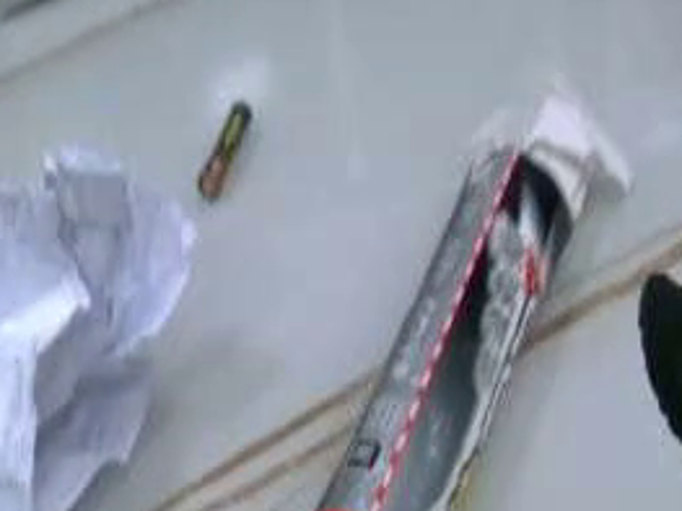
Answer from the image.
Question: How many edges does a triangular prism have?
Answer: A triangular prism has nine edges.

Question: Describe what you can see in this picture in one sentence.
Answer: A torn-open grey tubular wrapper, a small green-gold and copper cylinder and a crumpled pale sheet or bag lie on a whitish surface with tan lines, and part of something black shows at the right edge.

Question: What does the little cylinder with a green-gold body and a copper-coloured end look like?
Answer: A small battery

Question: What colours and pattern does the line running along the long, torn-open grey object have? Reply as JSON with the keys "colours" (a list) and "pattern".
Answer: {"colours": ["red", "white"], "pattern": "dashed"}

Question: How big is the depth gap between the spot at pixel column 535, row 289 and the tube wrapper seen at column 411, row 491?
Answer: 4.5 cm.

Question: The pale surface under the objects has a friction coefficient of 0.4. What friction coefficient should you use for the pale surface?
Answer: The friction coefficient of the pale surface is 0.4.

